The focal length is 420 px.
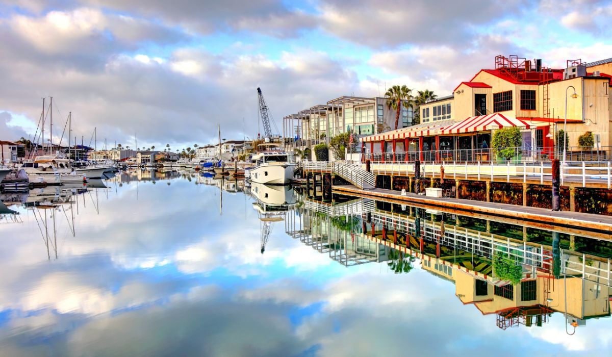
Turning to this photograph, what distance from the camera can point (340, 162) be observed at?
141ft

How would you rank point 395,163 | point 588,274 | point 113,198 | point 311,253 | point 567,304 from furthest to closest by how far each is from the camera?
point 113,198, point 395,163, point 311,253, point 588,274, point 567,304

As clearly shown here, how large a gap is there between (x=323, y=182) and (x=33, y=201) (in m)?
29.7

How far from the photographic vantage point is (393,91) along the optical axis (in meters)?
59.1

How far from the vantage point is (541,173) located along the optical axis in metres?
21.6

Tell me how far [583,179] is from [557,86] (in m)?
19.0

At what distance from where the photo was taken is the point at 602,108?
33812mm

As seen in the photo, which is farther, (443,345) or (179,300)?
(179,300)

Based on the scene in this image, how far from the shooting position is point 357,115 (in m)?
62.2

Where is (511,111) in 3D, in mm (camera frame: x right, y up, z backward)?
(17824, 5809, -36375)

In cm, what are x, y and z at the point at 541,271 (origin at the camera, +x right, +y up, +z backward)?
(767, -301, -1365)

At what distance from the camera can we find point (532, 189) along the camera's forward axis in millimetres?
24375

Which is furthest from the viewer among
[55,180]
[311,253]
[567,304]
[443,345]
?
[55,180]

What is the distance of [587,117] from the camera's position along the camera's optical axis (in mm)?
33594

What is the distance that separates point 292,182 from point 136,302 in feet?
143

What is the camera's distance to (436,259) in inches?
622

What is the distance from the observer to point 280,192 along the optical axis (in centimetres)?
4778

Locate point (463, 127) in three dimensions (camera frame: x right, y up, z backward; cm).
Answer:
(1147, 374, -3061)

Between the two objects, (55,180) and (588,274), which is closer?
(588,274)

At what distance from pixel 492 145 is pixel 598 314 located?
66.2 feet

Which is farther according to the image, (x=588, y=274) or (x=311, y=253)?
(x=311, y=253)

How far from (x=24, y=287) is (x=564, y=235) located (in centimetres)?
2053

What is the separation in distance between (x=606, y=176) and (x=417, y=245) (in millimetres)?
9637
